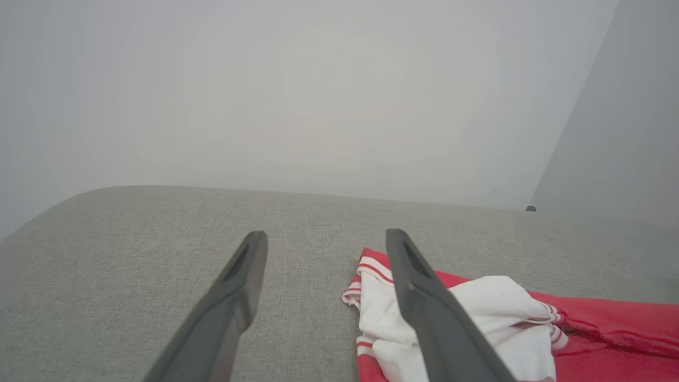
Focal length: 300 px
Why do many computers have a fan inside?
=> The fan moves air over hot parts to keep them from overheating.
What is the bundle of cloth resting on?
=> A grey, fabric-like surface
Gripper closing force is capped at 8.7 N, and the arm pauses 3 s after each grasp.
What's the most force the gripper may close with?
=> 8.7 N
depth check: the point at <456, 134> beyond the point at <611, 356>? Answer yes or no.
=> yes
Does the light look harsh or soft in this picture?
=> Soft and even
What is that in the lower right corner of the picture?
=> Red and white cloth
